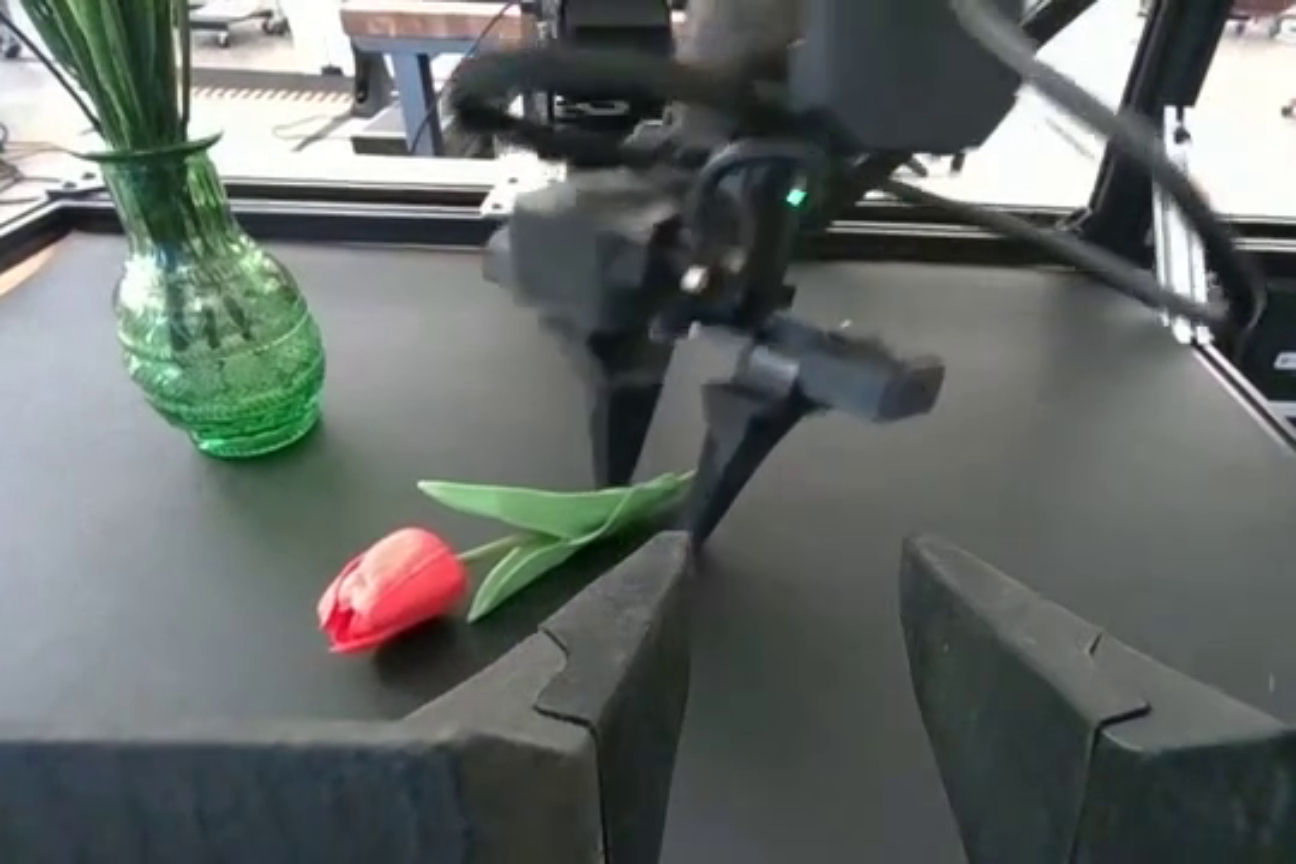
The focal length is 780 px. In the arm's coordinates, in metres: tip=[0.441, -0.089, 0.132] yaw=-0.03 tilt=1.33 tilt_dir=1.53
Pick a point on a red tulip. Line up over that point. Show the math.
Red tulip: at (402, 584)
Going straight down, the gripper lands: below the image
Error right in the image ≈ -0.114 m
Error up in the image ≈ 0.103 m
Image right, in the arm's axes = (cos(yaw), sin(yaw)) = (cos(-0.03), sin(-0.03)) = (1.000, -0.030)
Image up, in the arm's axes = (-sin(yaw), cos(yaw)) = (0.030, 1.000)
Move = error right × image right + error up × image up = -0.114 × (1.000, -0.030) + 0.103 × (0.030, 1.000) = (-0.111, 0.106) m
Target = tip + move = (0.441, -0.089) + (-0.111, 0.106) = (0.330, 0.017) m
Distance to move = √((-0.111)² + 0.106²) = 0.153 m
Lined up before the move (within 0.02 m)? 0.153 ≥ 0.02, so no
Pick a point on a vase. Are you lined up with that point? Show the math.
Vase: at (214, 322)
Going straight down, the gripper lands: below the image
Error right in the image ≈ -0.218 m
Error up in the image ≈ 0.207 m
Image right, in the arm's axes = (cos(yaw), sin(yaw)) = (cos(-0.03), sin(-0.03)) = (1.000, -0.030)
Image up, in the arm's axes = (-sin(yaw), cos(yaw)) = (0.030, 1.000)
Move = error right × image right + error up × image up = -0.218 × (1.000, -0.030) + 0.207 × (0.030, 1.000) = (-0.212, 0.214) m
Target = tip + move = (0.441, -0.089) + (-0.212, 0.214) = (0.229, 0.125) m
Distance to move = √((-0.212)² + 0.214²) = 0.301 m
Lined up (within 0.02 m)? 0.301 ≥ 0.02, so no
